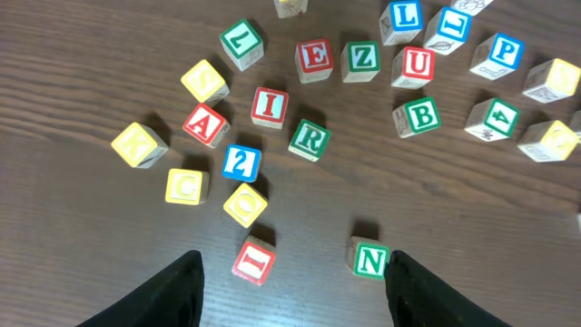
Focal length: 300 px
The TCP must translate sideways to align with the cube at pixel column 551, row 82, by 255 mm right.
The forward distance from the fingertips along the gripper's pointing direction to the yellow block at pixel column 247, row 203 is 151 mm.
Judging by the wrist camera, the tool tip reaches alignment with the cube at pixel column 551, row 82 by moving up.
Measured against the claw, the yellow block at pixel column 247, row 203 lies left.
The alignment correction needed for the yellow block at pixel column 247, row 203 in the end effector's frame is 40 mm left and 77 mm down.
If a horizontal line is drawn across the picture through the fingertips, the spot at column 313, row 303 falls below it.
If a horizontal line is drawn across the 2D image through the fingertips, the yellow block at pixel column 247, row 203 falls above it.
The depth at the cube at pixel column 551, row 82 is 287 mm.
